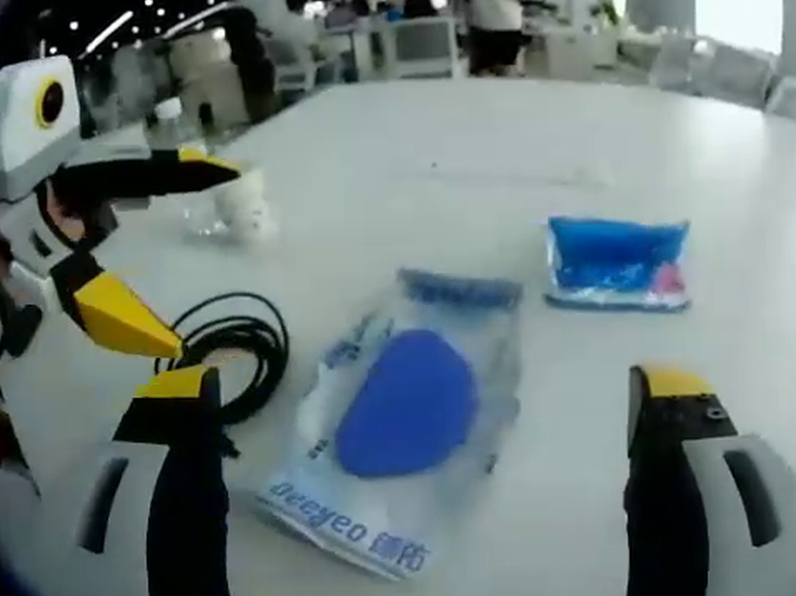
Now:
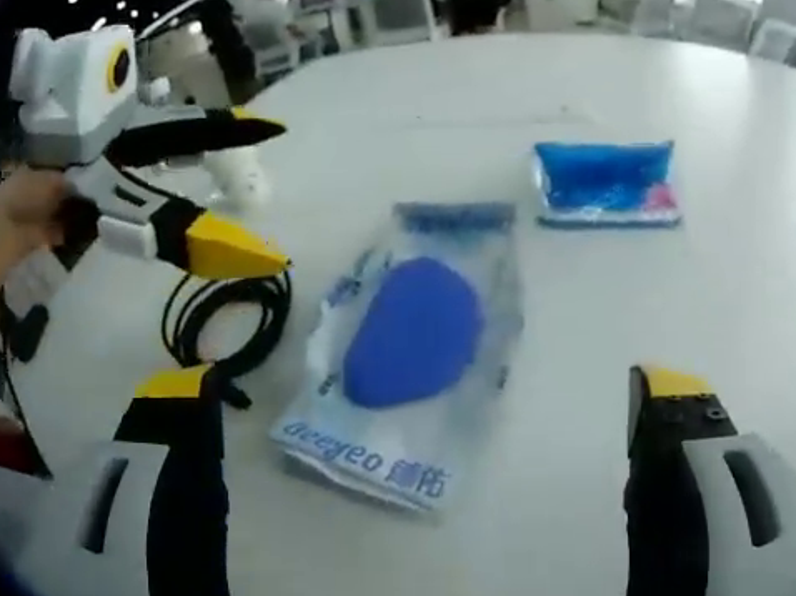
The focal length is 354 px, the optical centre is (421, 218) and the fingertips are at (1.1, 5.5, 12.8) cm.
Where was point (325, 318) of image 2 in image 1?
[321, 381]
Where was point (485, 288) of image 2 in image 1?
[483, 368]
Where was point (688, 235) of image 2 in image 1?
[694, 319]
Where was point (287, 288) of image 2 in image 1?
[284, 342]
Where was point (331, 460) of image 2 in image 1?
[316, 527]
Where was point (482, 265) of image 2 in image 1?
[483, 343]
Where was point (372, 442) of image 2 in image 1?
[357, 512]
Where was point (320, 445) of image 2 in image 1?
[305, 510]
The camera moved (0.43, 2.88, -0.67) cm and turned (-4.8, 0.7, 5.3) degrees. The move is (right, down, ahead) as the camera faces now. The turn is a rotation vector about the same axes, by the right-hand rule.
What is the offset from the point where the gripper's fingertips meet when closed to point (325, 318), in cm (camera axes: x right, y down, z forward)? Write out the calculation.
Same point in image 1: (321, 381)
Lens distortion: too large to triangulate
Depth ≈ 22.5 cm
Right of the camera ≈ -6.5 cm
Down from the camera ≈ 6.8 cm
From the fingertips = (right, down, depth) - fingertips = (-6.5, 6.8, 22.5) - (1.1, 5.5, 12.8) = (-7.6, 1.3, 9.7) cm
Would closing now pinch that exact spot? no
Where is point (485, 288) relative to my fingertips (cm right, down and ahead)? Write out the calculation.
Same point in image 1: (483, 368)
Lens distortion: too large to triangulate
Depth ≈ 21.9 cm
Right of the camera ≈ 4.0 cm
Down from the camera ≈ 4.5 cm
From the fingertips = (right, down, depth) - fingertips = (4.0, 4.5, 21.9) - (1.1, 5.5, 12.8) = (2.9, -1.0, 9.1) cm
Would closing now pinch that exact spot? no
